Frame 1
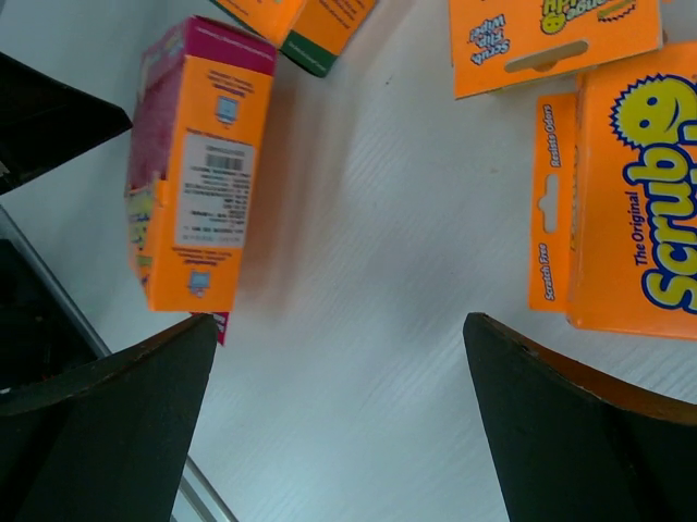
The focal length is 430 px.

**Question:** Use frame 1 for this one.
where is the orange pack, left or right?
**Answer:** right

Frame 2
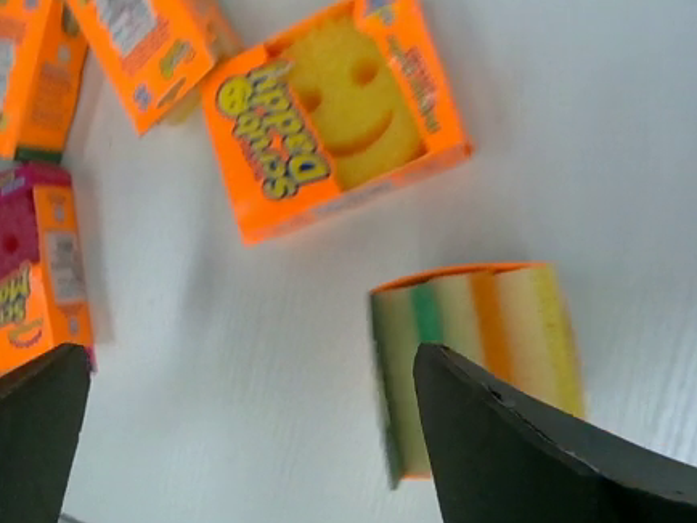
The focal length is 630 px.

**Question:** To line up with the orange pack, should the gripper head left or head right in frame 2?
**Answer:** left

